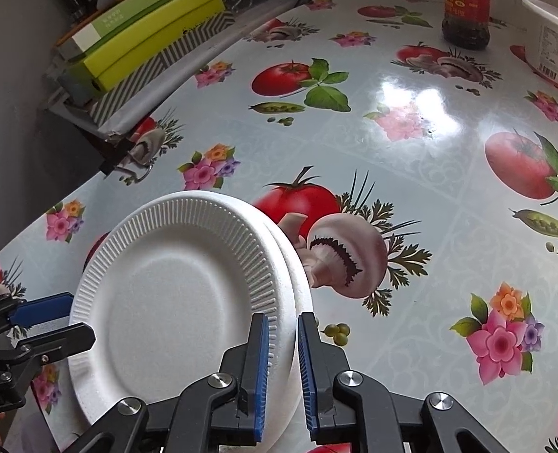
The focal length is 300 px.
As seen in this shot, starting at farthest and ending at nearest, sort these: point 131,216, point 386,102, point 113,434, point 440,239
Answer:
1. point 386,102
2. point 131,216
3. point 440,239
4. point 113,434

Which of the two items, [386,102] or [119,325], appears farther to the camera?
[386,102]

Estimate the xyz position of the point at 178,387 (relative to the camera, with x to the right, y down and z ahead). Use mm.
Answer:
(-56, 88, 138)

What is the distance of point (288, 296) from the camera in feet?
0.423

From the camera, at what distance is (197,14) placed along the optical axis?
1.334ft

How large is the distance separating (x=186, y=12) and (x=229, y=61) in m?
0.179

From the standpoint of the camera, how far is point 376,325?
14.5 cm

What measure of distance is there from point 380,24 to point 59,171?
109.8cm

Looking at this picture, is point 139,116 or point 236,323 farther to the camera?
point 139,116

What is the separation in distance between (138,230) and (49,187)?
1.012 m

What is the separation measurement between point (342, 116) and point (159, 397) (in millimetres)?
248

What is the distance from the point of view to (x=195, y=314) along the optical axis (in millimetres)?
155

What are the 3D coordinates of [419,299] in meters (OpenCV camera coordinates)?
(0.077, 0.039, 0.145)

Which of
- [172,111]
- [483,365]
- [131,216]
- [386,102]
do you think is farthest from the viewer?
[172,111]

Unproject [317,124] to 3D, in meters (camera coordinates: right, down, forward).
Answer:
(0.032, -0.086, 0.237)

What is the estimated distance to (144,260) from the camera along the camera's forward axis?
187mm

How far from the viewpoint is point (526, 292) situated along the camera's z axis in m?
0.126

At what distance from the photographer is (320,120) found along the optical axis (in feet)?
0.783

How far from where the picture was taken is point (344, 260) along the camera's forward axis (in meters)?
0.170

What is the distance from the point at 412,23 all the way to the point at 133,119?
427 millimetres

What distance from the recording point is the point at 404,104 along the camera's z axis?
22.6 cm

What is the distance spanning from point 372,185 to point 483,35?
0.941 ft

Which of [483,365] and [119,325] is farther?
[119,325]
